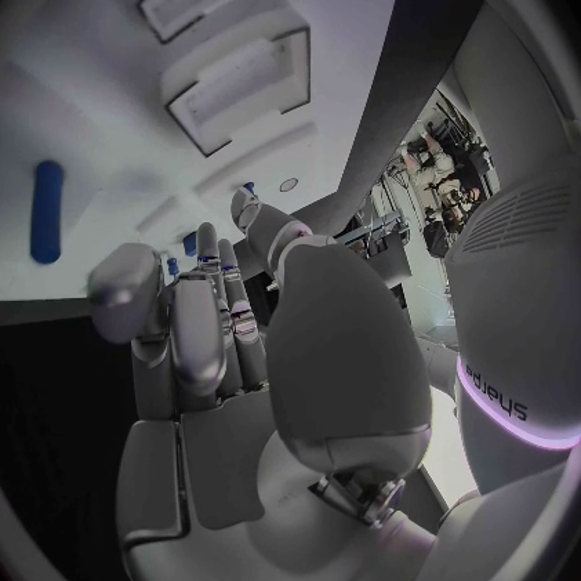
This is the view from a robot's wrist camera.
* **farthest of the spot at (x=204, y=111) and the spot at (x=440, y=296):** The spot at (x=440, y=296)
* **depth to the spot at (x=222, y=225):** 8 inches
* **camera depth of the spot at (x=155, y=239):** 6 inches
